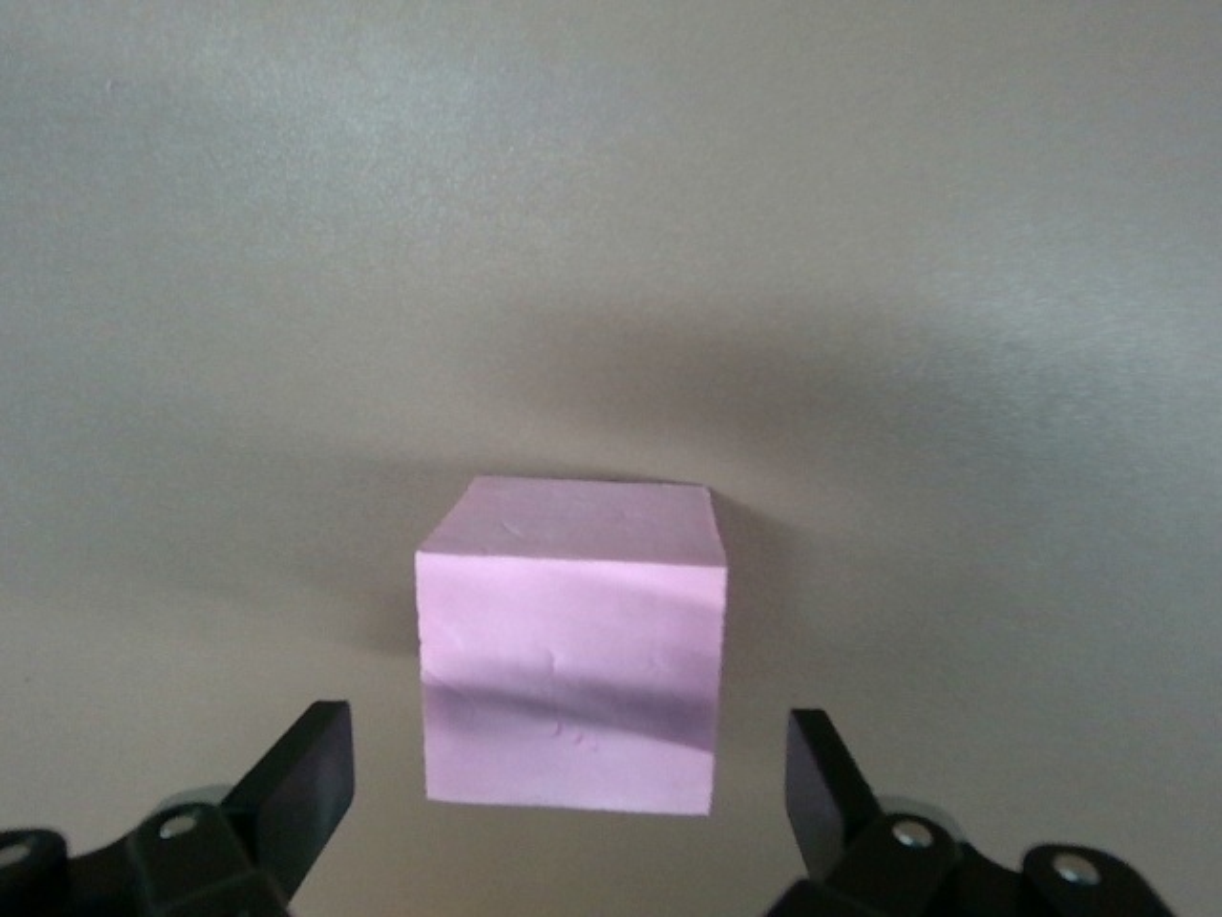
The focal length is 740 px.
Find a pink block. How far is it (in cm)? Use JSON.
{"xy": [569, 597], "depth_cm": 15.1}
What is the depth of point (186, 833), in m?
0.103
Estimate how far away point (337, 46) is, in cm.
17.8
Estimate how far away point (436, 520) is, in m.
0.210
